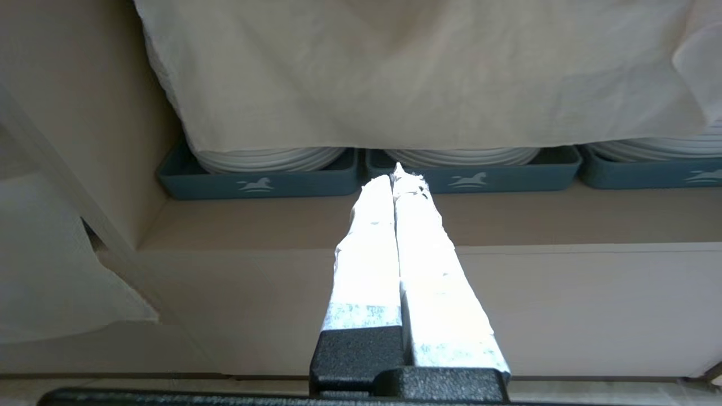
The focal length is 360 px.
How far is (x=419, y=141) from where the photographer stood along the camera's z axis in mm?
403

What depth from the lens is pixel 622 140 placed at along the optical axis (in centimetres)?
41.0

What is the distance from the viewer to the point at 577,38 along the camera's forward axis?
326mm

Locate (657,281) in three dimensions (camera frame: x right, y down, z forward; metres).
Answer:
(0.350, 0.092, 0.427)

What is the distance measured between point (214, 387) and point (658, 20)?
806 mm

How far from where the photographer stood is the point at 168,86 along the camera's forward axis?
38.6 centimetres

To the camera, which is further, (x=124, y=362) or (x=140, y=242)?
(x=124, y=362)

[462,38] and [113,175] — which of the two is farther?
[113,175]

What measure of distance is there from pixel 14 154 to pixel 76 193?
173mm

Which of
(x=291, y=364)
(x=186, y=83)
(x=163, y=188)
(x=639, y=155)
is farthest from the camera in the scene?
(x=291, y=364)

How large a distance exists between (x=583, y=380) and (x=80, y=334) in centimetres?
83.3

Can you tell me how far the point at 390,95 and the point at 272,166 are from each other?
0.17 meters

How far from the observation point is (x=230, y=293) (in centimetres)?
45.9

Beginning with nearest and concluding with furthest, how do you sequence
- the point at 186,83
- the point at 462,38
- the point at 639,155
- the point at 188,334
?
the point at 462,38
the point at 186,83
the point at 639,155
the point at 188,334

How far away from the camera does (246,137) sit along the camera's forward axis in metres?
0.40

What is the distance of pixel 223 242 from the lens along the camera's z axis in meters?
0.41

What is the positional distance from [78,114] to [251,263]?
0.22 metres

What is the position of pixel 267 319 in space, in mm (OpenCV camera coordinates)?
(-132, 159, 500)

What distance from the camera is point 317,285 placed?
445mm

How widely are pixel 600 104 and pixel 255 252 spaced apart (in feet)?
1.30

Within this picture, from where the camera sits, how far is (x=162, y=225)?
442mm

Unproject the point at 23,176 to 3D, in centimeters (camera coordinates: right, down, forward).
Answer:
(-37.9, -3.1, 39.9)

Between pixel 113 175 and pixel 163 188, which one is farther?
pixel 163 188
